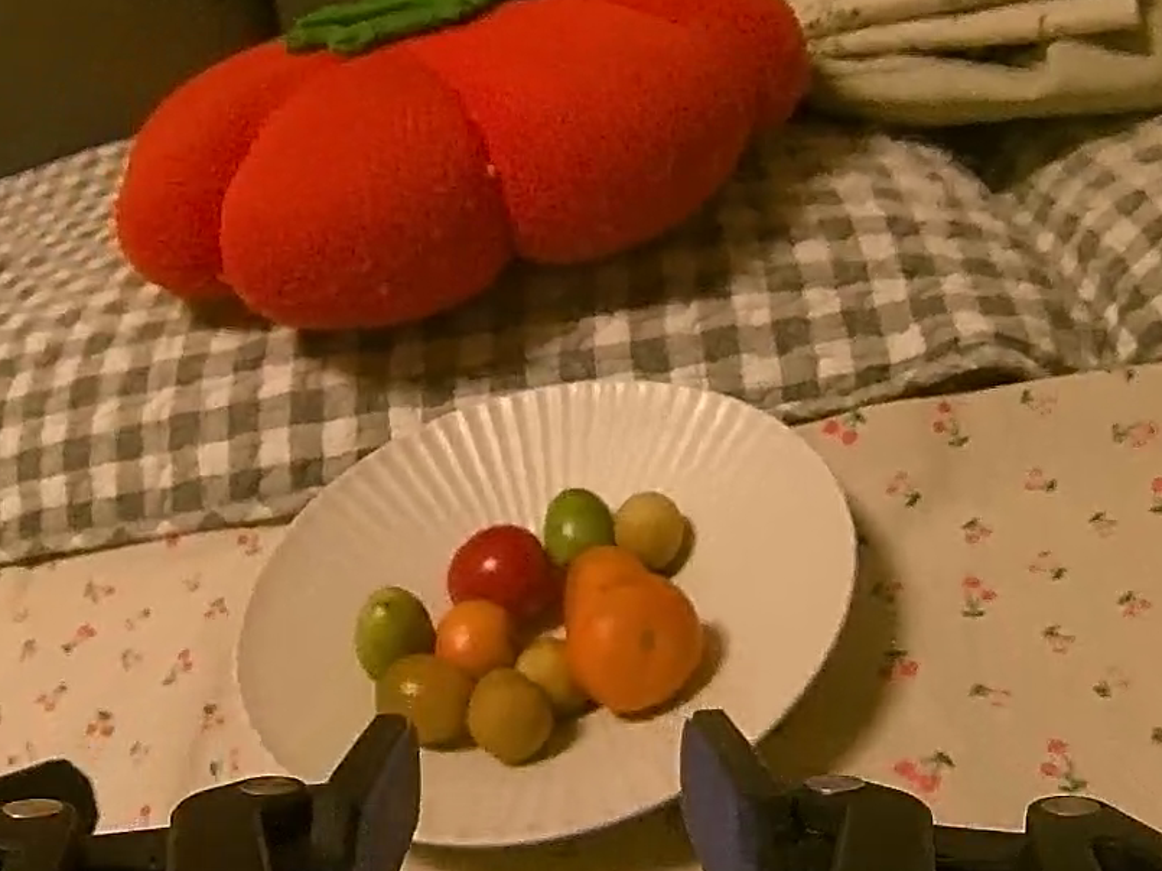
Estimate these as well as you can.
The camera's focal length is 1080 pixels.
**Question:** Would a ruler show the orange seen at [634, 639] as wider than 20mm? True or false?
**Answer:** True

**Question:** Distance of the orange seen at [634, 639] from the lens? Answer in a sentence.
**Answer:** The depth is 314mm.

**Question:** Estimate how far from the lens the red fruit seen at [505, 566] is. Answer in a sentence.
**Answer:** Its depth is about 376mm.

